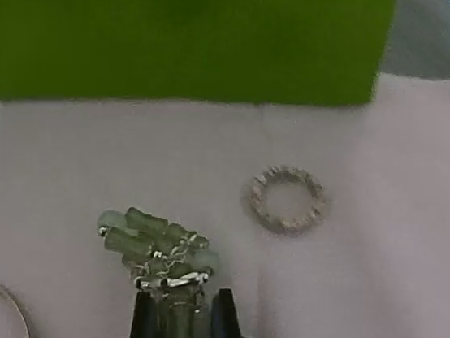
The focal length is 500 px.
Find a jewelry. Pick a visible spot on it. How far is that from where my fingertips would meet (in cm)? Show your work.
Where the fingertips would meet: at (191, 318), depth ≈ 12.9 cm
Jewelry: at (282, 175), depth ≈ 15.7 cm
Ahead = object depth - fingertip depth = 15.7 - 12.9 = 2.8 cm
Right of the fingertips ≈ 2.9 cm
Down from the fingertips ≈ -3.8 cm
Total distance = √(ahead² + right² + down²) = √(2.8² + 2.9² + (-3.8)²) = 5.5 cm
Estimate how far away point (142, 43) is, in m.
0.16
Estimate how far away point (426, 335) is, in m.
0.12
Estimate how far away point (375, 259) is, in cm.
13.8
